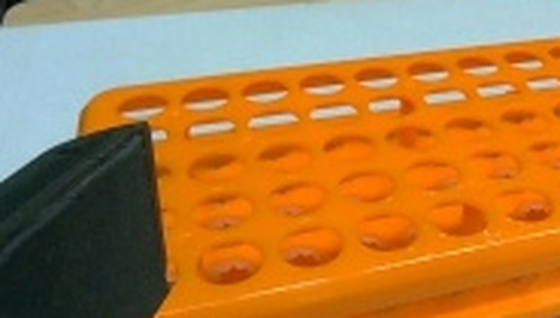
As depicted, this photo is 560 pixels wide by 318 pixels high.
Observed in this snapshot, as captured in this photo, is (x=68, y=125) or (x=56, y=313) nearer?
(x=56, y=313)

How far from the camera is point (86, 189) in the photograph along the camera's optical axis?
78 millimetres

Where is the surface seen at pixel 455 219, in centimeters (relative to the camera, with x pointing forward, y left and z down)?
(20.4, -5.6, 1.9)

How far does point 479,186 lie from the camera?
207 millimetres

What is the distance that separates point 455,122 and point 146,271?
17.4 centimetres

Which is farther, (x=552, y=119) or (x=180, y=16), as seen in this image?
(x=180, y=16)

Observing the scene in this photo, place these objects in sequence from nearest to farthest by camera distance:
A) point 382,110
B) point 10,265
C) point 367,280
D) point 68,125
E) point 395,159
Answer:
1. point 10,265
2. point 367,280
3. point 395,159
4. point 382,110
5. point 68,125

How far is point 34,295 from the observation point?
2.78 inches

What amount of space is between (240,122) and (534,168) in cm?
10.7

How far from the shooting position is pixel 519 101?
0.810 feet

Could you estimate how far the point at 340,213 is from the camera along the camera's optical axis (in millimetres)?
203

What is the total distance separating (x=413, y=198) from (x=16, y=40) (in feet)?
0.986

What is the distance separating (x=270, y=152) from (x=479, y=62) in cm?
10.8

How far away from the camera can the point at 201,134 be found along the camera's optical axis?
248 millimetres

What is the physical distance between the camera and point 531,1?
1.438ft

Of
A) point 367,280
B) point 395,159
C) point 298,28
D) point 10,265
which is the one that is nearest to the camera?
point 10,265

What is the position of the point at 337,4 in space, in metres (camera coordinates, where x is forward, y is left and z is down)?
(0.446, -0.040, -0.105)

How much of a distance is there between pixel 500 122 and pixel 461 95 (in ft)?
0.084

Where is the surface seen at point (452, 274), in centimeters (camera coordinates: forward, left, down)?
(18.5, -4.9, 3.3)

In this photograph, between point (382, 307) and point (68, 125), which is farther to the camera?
point (68, 125)

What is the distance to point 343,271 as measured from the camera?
0.183 meters

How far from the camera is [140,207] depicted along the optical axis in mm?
87

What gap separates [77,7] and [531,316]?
40.8 centimetres
